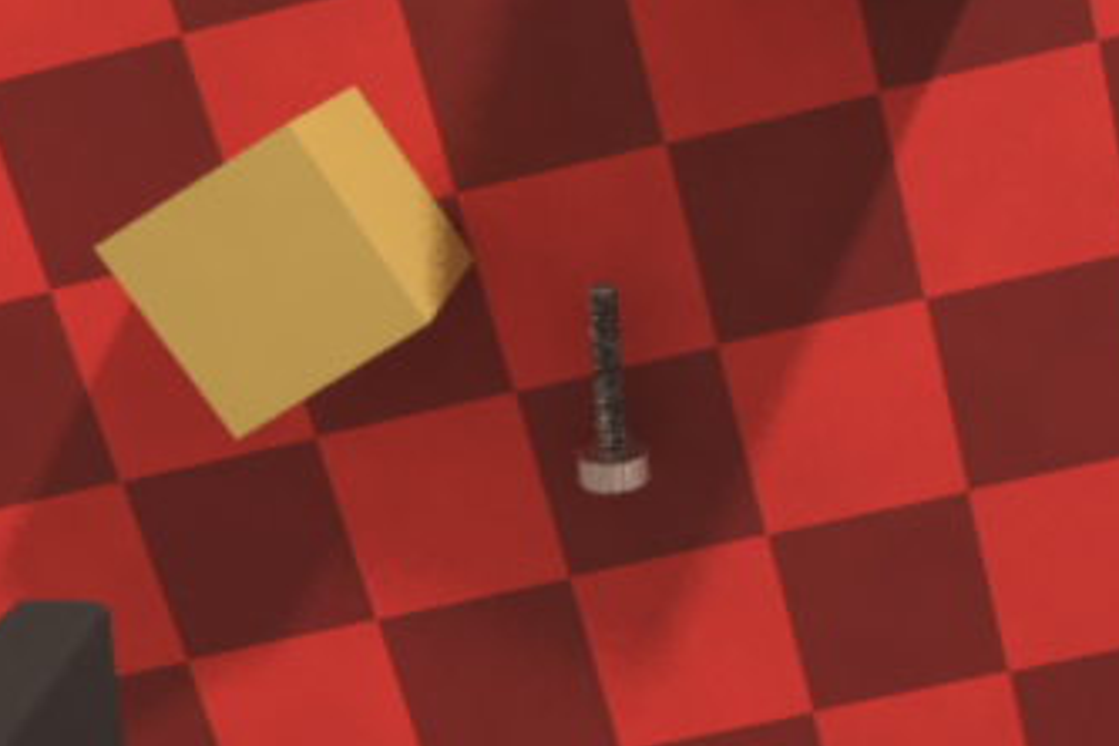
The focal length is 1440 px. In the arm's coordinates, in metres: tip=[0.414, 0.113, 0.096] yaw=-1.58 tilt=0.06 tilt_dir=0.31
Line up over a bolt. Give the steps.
Bolt: pixel (613, 445)
Going straight down, the gripper lands at: (727, 328)
Gap right in the picture ≈ -0.015 m
Gap up in the picture ≈ -0.014 m
Picture right, in the arm's axes = (cos(yaw), sin(yaw)) = (cos(-1.58), sin(-1.58)) = (-0.009, -1.000)
Picture up, in the arm's axes = (-sin(yaw), cos(yaw)) = (1.000, -0.009)
Move = gap right × picture right + gap up × picture up = -0.015 × (-0.009, -1.000) + (-0.014) × (1.000, -0.009) = (-0.014, 0.015) m
Target = tip + move = (0.414, 0.113) + (-0.014, 0.015) = (0.400, 0.128) m
Distance to move = √((-0.014)² + 0.015²) = 0.021 m
Already lined up (within 0.02 m)? 0.021 ≥ 0.02, so no
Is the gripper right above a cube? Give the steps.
Cube: pixel (290, 263)
Going straight down, the gripper lands at: (727, 328)
Gap right in the picture ≈ -0.050 m
Gap up in the picture ≈ 0.016 m
Picture right, in the arm's axes = (cos(yaw), sin(yaw)) = (cos(-1.58), sin(-1.58)) = (-0.009, -1.000)
Picture up, in the arm's axes = (-sin(yaw), cos(yaw)) = (1.000, -0.009)
Move = gap right × picture right + gap up × picture up = -0.050 × (-0.009, -1.000) + 0.016 × (1.000, -0.009) = (0.016, 0.050) m
Target = tip + move = (0.414, 0.113) + (0.016, 0.050) = (0.430, 0.163) m
Distance to move = √(0.016² + 0.050²) = 0.052 m
Lined up (within 0.02 m)? 0.052 ≥ 0.02, so no
